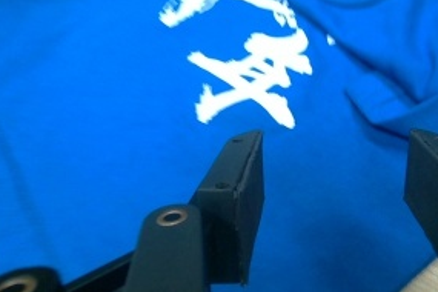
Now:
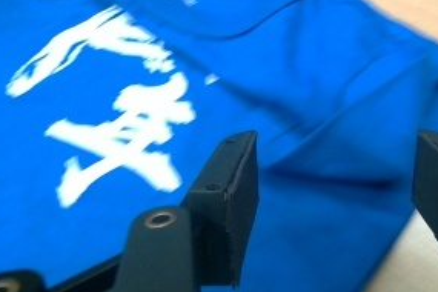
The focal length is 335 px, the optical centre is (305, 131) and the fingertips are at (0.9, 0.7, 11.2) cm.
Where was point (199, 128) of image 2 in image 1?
[316, 80]
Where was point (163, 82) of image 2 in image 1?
[285, 35]
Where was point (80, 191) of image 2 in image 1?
[215, 111]
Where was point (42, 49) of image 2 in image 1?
out of view
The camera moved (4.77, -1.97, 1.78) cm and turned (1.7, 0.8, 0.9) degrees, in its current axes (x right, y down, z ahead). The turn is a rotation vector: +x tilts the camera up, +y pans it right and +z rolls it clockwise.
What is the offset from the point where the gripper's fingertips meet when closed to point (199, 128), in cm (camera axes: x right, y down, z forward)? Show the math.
Same point in image 1: (316, 80)
Lens distortion: small
Without the rotation = (316, 80) rotated by (-1.7, -0.8, -0.9) degrees = (311, 90)
Parallax in x = 311 - 199 = 112 px
Pixels from centre = 311 - 305 = 6 px
Depth = (focal length × move right - pixels from centre × move ahead) / parallax = (335 × 4.77 - 6 × 1.78) / 112 = (1597.95 - 10.68) / 112 = 1587.27 / 112 = 14.2 cm
Right of the camera = (x - centre x) × depth / focal length = (199 - 305) × 14.2 / 335 = -4.5 cm
Down from the camera = (y - centre y) × depth / focal length = (128 - 131) × 14.2 / 335 = -0.1 cm
Offset = (right, down, depth) - fingertips = (-4.5, -0.1, 14.2) - (0.9, 0.7, 11.2) = (-5.4, -0.8, 3.0) cm
If I closed now, would that point be between the fingertips? no
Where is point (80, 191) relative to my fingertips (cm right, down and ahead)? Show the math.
Same point in image 1: (215, 111)
Lens distortion: small
Without the rotation = (215, 111) rotated by (-1.7, -0.8, -0.9) degrees = (210, 122)
Parallax in x = 210 - 80 = 130 px
Pixels from centre = 210 - 305 = -95 px
Depth = (focal length × move right - pixels from centre × move ahead) / parallax = (335 × 4.77 - (-95) × 1.78) / 130 = (1597.95 - (-169.1)) / 130 = 1767.05 / 130 = 13.6 cm
Right of the camera = (x - centre x) × depth / focal length = (80 - 305) × 13.6 / 335 = -9.1 cm
Down from the camera = (y - centre y) × depth / focal length = (191 - 131) × 13.6 / 335 = 2.4 cm
Offset = (right, down, depth) - fingertips = (-9.1, 2.4, 13.6) - (0.9, 0.7, 11.2) = (-10.0, 1.7, 2.4) cm
If I closed now, would that point be between the fingertips? no
